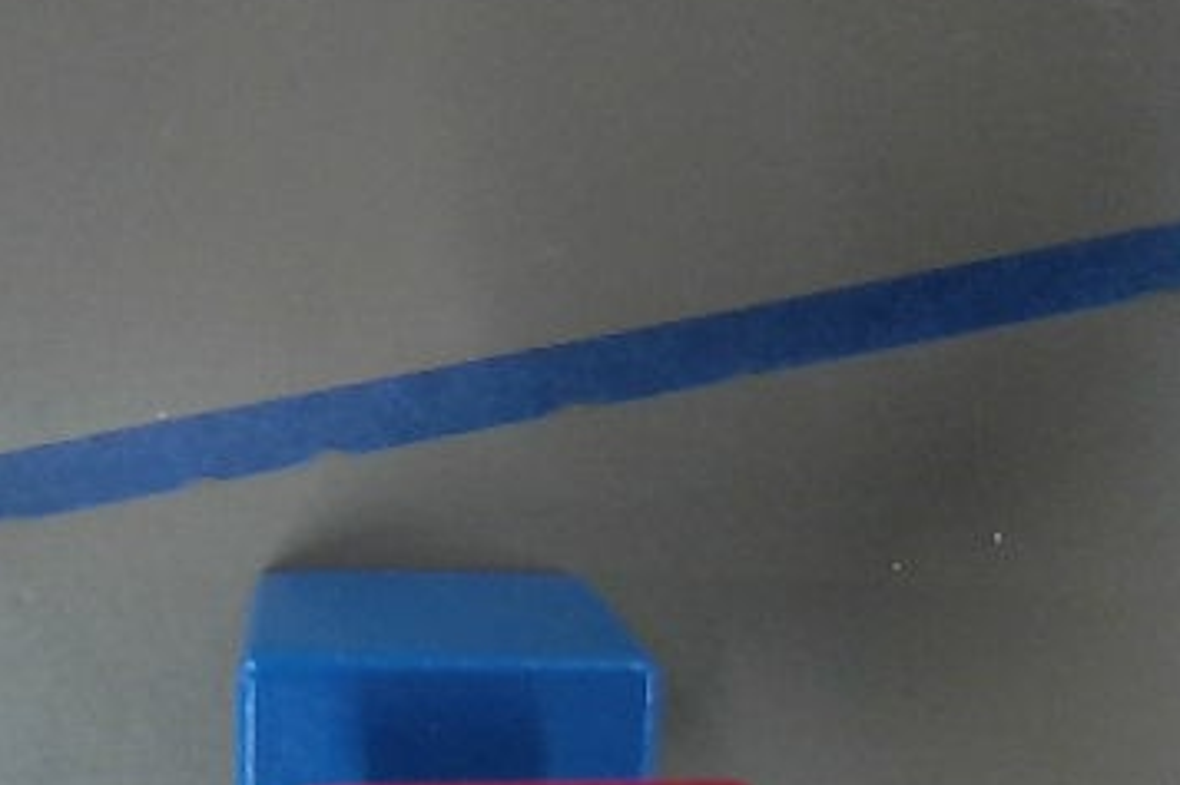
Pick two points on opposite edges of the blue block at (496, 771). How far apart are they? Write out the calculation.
True size: about 4.9 cm
Edge pixels: (233, 771), (651, 771)
Apparent size = 651 - 233 = 418 px
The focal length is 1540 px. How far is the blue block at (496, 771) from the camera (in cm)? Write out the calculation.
Depth = focal length * true size / apparent size = 1540 * 4.9 / 418 = 18.1 cm
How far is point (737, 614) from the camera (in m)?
0.230
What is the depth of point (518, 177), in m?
0.214
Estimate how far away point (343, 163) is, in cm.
21.2
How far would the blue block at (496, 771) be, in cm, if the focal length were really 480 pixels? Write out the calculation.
Depth = focal length * true size / apparent size = 480 * 4.9 / 418 = 5.6 cm
